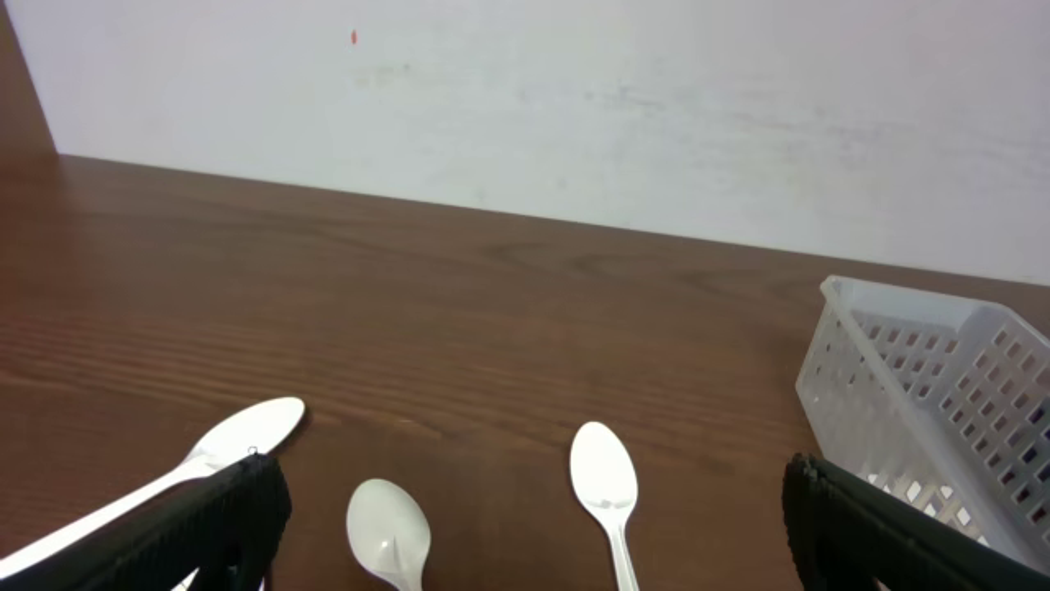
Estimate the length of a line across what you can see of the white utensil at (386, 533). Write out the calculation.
True size ≈ 4.1 cm
Opposite edges: (346, 526), (428, 542)
Size in pixels = √((428 - 346)² + (542 - 526)²) = 84 px
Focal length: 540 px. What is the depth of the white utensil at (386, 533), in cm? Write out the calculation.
Distance = focal length × true size / size in pixels = 540 × 4.1 / 84 = 26.4 cm
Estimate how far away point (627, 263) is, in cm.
54.4
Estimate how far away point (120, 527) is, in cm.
6.6
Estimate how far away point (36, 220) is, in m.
0.472
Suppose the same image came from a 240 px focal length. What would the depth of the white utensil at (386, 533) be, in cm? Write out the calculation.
Distance = focal length × true size / size in pixels = 240 × 4.1 / 84 = 11.7 cm
